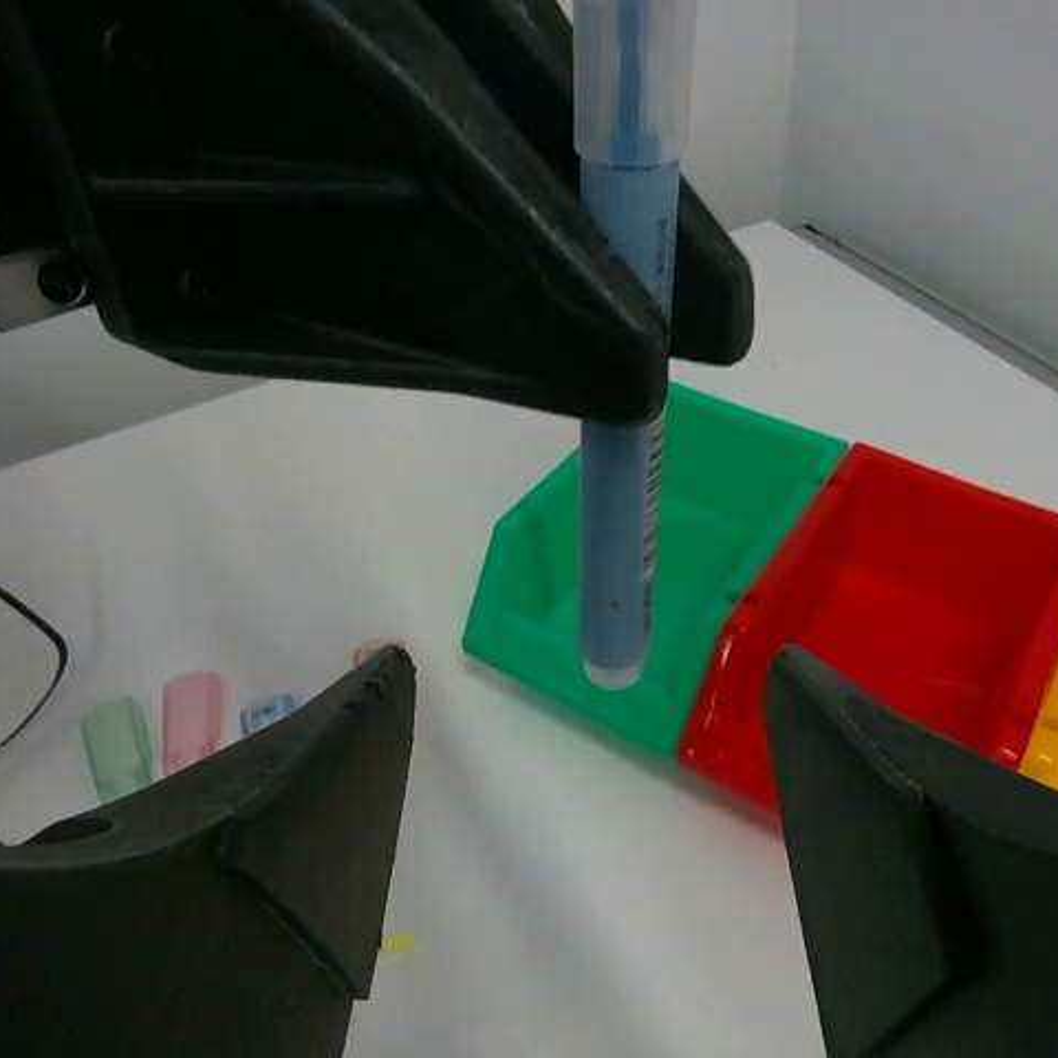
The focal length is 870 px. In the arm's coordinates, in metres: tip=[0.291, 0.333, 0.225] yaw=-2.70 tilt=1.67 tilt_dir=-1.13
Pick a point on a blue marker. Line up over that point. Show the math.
Blue marker: at (631, 42)
Going straight down, the gripper lands at: (589, 670)
Error right in the picture ≈ 0.010 m
Error up in the picture ≈ 0.001 m
Picture right, in the arm's axes = (cos(yaw), sin(yaw)) = (cos(-2.70), sin(-2.70)) = (-0.904, -0.427)
Picture up, in the arm's axes = (-sin(yaw), cos(yaw)) = (0.427, -0.904)
Move = error right × picture right + error up × picture up = 0.010 × (-0.904, -0.427) + 0.001 × (0.427, -0.904) = (-0.009, -0.005) m
Target = tip + move = (0.291, 0.333) + (-0.009, -0.005) = (0.282, 0.328) m
Length of the move = √((-0.009)² + (-0.005)²) = 0.010 m
Lined up already (within 0.02 m)? 0.010 < 0.02, so yes
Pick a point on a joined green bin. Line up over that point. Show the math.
Joined green bin: at (746, 472)
Going straight down, the gripper lands at: (589, 670)
Error right in the picture ≈ 0.073 m
Error up in the picture ≈ 0.279 m
Picture right, in the arm's axes = (cos(yaw), sin(yaw)) = (cos(-2.70), sin(-2.70)) = (-0.904, -0.427)
Picture up, in the arm's axes = (-sin(yaw), cos(yaw)) = (0.427, -0.904)
Move = error right × picture right + error up × picture up = 0.073 × (-0.904, -0.427) + 0.279 × (0.427, -0.904) = (0.053, -0.283) m
Target = tip + move = (0.291, 0.333) + (0.053, -0.283) = (0.344, 0.050) m
Length of the move = √(0.053² + (-0.283)²) = 0.288 m
Lined up already (within 0.02 m)? 0.288 ≥ 0.02, so no
